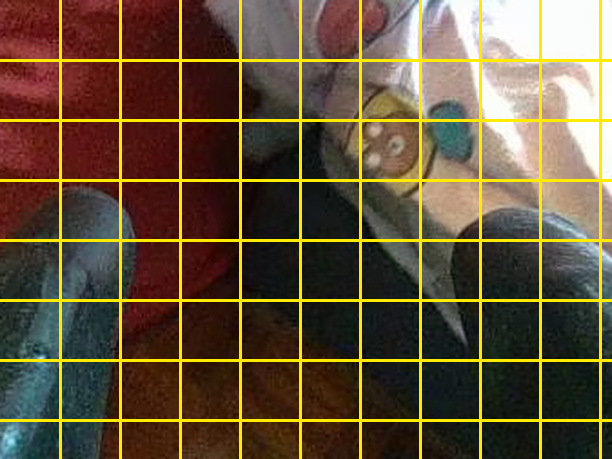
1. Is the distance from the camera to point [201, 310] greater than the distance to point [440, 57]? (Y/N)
Y
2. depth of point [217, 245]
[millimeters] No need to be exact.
around 835 millimeters
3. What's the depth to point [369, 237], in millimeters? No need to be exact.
around 725 millimeters
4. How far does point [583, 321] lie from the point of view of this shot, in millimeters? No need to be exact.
around 73 millimeters
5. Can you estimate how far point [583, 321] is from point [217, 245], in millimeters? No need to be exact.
around 773 millimeters
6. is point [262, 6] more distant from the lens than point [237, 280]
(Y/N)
N
